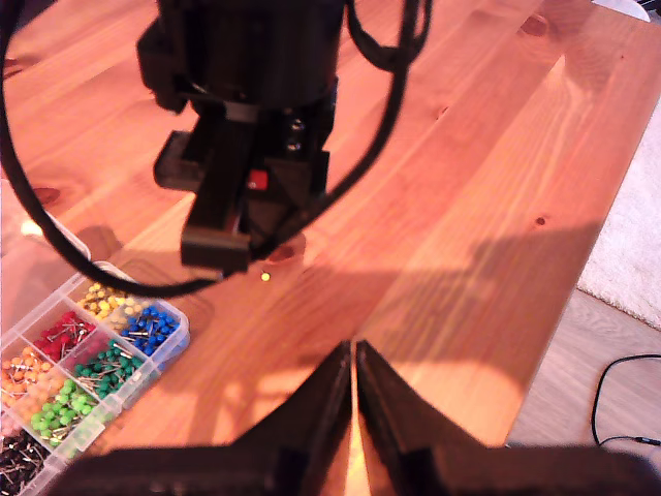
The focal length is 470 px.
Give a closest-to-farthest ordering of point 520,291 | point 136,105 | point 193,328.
point 193,328 < point 520,291 < point 136,105

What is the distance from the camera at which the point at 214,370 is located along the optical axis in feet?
0.76

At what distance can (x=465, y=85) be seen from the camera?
0.38m

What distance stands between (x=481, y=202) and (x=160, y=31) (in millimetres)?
223

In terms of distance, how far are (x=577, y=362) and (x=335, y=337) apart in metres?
0.97

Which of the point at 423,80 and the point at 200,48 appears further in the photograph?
the point at 423,80

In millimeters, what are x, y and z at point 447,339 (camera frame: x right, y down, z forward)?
(58, 45, 248)

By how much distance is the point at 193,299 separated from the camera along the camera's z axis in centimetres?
25.3

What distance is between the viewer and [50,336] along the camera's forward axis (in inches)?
8.99

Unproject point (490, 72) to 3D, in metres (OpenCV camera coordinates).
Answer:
(0.126, -0.150, 0.388)

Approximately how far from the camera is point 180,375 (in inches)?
8.99

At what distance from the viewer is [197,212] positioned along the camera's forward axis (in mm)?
123

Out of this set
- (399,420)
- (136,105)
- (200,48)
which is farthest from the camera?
(136,105)

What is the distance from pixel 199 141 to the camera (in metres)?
0.15

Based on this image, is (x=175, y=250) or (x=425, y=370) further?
(x=175, y=250)

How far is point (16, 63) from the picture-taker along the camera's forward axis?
1.176 ft

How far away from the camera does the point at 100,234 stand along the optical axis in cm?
27.4

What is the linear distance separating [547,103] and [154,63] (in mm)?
322

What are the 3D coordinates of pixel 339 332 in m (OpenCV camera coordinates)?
(0.001, 0.042, 0.247)

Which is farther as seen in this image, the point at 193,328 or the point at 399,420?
the point at 193,328

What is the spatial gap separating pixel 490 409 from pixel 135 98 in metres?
0.31

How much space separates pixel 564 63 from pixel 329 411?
416 mm

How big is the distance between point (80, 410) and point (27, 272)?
0.09 meters
